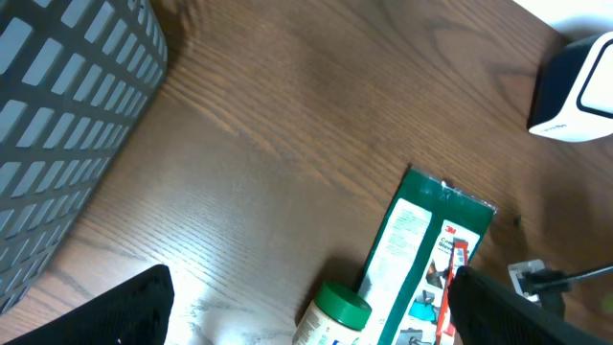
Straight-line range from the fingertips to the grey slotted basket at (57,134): 0.214 metres.
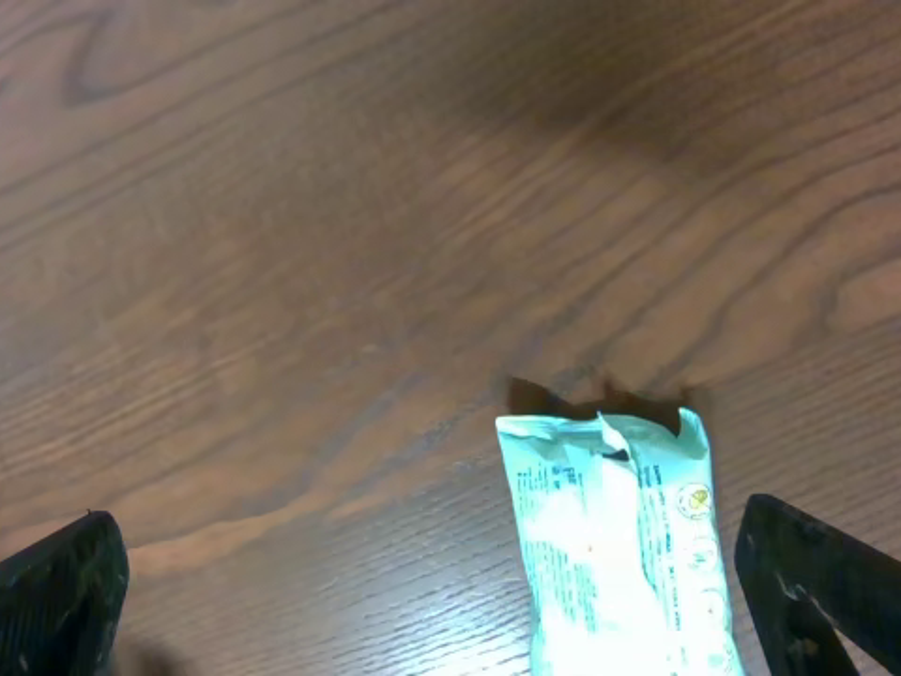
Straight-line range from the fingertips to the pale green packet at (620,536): 0.147 metres.
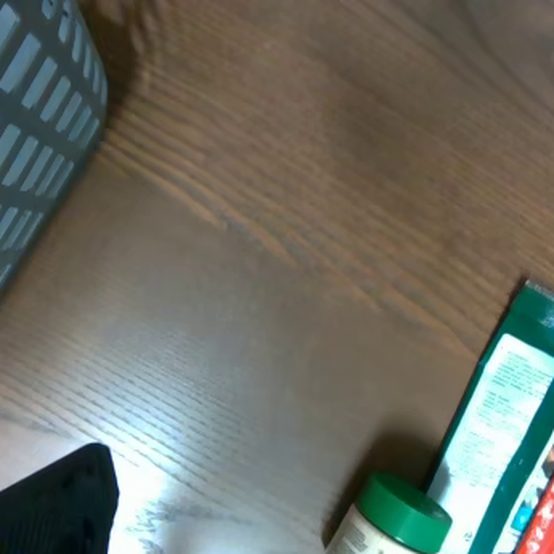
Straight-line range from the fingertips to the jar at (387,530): 0.275 metres.
